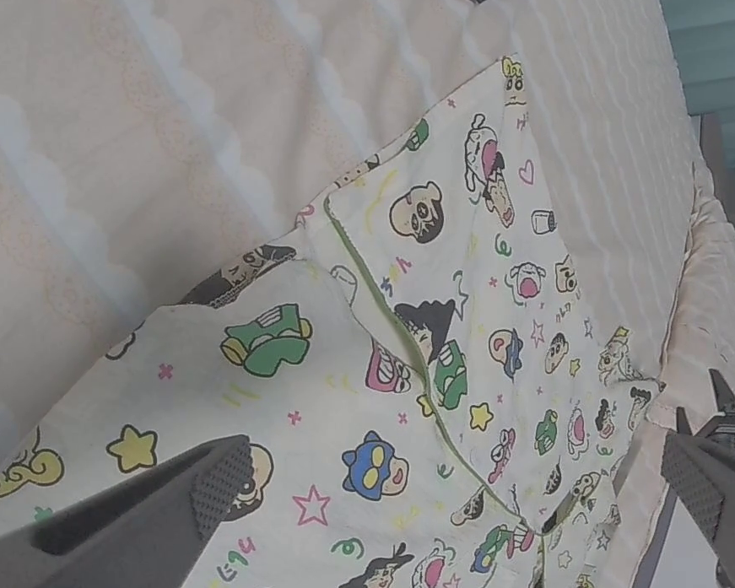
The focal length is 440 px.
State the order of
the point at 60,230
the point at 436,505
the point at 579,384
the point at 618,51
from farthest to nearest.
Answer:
the point at 618,51
the point at 579,384
the point at 436,505
the point at 60,230

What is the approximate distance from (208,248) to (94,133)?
7.1 centimetres

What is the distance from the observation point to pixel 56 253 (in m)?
0.161

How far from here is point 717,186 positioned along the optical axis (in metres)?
1.194

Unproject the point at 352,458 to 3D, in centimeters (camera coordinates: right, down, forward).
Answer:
(-1.1, 9.9, 26.1)

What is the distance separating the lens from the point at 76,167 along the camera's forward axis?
0.162 m

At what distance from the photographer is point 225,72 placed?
0.197m

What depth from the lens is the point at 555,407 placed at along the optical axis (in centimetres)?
41.9

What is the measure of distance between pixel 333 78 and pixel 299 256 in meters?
0.105

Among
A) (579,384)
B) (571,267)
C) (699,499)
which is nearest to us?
(699,499)

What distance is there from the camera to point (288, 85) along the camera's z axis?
0.715 ft

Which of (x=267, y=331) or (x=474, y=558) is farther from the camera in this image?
(x=474, y=558)

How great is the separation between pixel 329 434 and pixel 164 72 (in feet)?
0.671

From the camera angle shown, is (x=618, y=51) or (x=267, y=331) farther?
(x=618, y=51)

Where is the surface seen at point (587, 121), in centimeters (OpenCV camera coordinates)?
(26.5, -20.8, 45.9)

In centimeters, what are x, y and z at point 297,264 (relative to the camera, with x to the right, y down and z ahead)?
(-3.3, -1.4, 20.7)

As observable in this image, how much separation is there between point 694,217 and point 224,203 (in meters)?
1.091

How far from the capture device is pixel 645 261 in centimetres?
62.2

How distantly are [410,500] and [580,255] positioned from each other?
31.8 centimetres

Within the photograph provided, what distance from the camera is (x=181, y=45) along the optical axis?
0.182 m

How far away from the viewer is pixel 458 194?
0.291m

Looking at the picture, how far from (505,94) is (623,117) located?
0.375m

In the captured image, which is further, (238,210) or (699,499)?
(238,210)
